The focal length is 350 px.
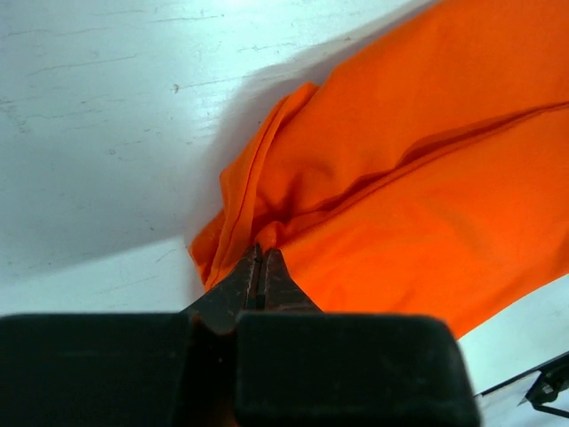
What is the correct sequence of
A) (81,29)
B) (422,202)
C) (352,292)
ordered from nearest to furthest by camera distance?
(81,29) < (422,202) < (352,292)

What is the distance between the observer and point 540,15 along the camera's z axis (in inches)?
6.36

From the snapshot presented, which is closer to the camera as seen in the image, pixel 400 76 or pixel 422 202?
pixel 400 76

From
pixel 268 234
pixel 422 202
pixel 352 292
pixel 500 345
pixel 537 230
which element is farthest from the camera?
pixel 500 345

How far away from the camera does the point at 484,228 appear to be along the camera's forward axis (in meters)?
0.219

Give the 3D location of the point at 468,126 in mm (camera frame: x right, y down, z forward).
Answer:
(100, -47, 181)

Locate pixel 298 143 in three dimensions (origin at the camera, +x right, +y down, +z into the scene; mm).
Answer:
(8, -29, 138)

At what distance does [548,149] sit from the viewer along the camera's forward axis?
0.209 m

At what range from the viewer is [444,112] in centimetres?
17.0

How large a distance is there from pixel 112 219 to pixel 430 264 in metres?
0.191

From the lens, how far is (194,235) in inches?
6.41

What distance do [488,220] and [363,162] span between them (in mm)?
116

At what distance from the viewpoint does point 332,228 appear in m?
0.170

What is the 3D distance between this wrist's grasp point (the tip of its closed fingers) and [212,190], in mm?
37

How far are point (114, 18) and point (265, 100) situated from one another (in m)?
0.059

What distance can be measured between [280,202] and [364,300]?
10.5 centimetres

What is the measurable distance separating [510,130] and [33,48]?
22.0cm

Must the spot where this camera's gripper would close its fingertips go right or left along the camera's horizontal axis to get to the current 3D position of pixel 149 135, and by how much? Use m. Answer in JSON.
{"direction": "left", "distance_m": 0.044}

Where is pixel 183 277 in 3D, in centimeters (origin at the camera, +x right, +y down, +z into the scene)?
(-4.7, 3.0, 17.3)

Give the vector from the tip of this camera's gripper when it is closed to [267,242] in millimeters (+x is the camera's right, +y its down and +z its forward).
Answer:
(1, -6, 4)

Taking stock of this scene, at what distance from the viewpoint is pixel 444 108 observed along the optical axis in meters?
0.169

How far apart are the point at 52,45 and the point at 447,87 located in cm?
16.1

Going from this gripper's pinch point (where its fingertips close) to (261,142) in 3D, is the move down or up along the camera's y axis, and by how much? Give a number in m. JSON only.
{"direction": "up", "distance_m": 0.044}

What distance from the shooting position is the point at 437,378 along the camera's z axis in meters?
0.031

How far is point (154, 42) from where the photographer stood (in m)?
0.119

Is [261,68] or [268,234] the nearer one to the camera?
[261,68]

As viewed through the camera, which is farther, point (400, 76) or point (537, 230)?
point (537, 230)
